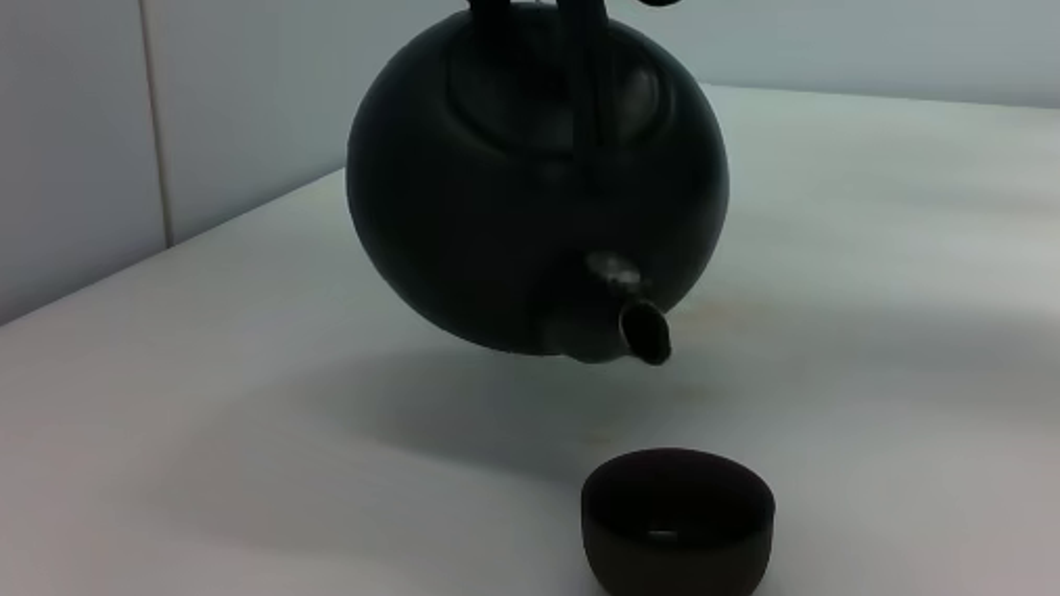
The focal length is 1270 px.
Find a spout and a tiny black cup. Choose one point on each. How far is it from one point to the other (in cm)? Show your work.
Spout: pixel (630, 321), depth ≈ 36.6 cm
Tiny black cup: pixel (680, 523), depth ≈ 36.6 cm
Difference in the image plane ≈ 5.9 cm
Depth difference = 36.6 - 36.6 = 0.0 cm
Distance = √(difference in the image plane² + depth difference²) = √(5.9² + 0.0²) = 5.9 cm
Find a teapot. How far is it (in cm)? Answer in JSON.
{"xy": [530, 176], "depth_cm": 38.1}
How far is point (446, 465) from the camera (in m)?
0.422
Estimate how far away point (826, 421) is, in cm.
43.6
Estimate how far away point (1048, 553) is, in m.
0.358
